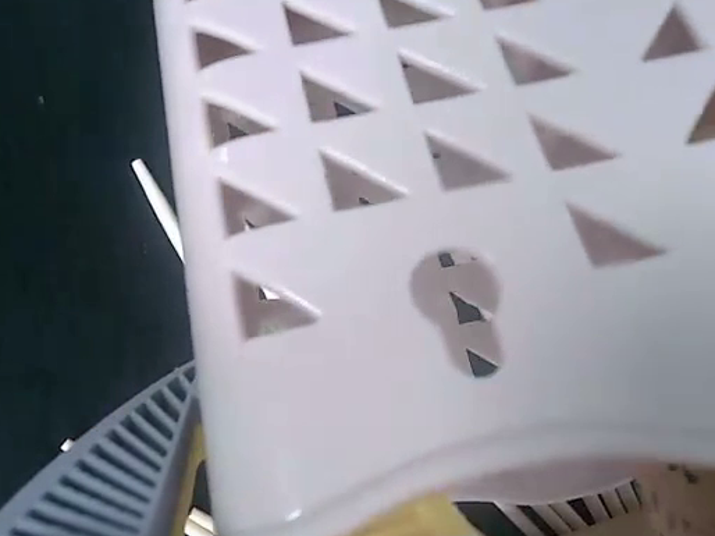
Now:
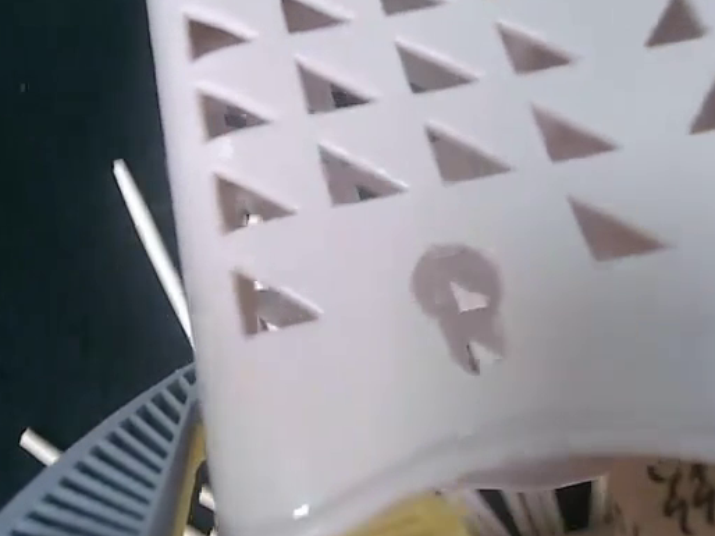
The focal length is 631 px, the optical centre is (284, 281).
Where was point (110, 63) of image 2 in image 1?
[121, 64]
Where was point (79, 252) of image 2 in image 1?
[106, 256]
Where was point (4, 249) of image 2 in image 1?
[33, 260]
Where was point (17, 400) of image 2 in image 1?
[55, 413]
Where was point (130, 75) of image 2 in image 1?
[141, 74]
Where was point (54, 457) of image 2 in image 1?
hidden
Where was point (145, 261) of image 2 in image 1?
[170, 258]
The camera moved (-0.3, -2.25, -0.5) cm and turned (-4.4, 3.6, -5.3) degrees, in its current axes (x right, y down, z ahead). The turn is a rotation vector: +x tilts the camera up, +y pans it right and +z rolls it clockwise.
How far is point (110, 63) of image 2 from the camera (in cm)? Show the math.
Same point in image 1: (121, 64)
Lens distortion: small
Corrected for the turn = (121, 64) rotated by (4.4, -3.6, 5.3) degrees = (96, -13)
Shift in y = -13 - 63 = -76 px
Pixels from centre = -13 - 281 = -294 px
Depth = (focal length * move down - pixels from centre * move ahead) / shift = (631 * (-2.25) - (-294) * (-0.5)) / (-76) = (-1419.75 - 147) / (-76) = -1566.75 / (-76) = 20.6 cm
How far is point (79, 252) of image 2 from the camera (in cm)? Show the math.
Same point in image 1: (106, 256)
Lens distortion: small
Corrected for the turn = (106, 256) rotated by (4.4, -3.6, 5.3) degrees = (66, 188)
Shift in y = 188 - 252 = -64 px
Pixels from centre = 188 - 281 = -93 px
Depth = (focal length * move down - pixels from centre * move ahead) / shift = (631 * (-2.25) - (-93) * (-0.5)) / (-64) = (-1419.75 - 46.5) / (-64) = -1466.25 / (-64) = 22.9 cm
